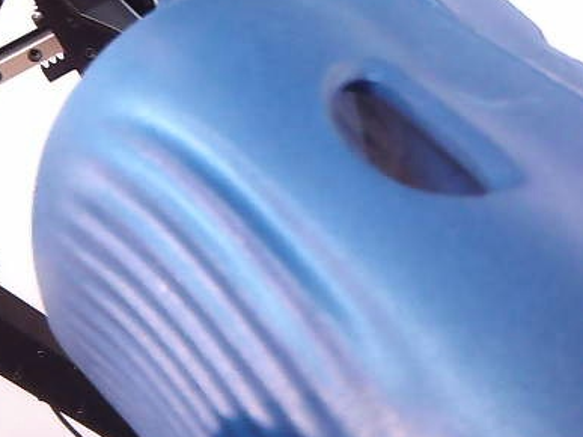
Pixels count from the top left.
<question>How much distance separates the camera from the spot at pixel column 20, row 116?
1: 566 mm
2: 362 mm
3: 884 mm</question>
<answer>3</answer>
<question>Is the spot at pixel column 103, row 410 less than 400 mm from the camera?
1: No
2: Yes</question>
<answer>1</answer>
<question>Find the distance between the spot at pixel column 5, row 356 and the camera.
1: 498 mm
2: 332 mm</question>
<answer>1</answer>
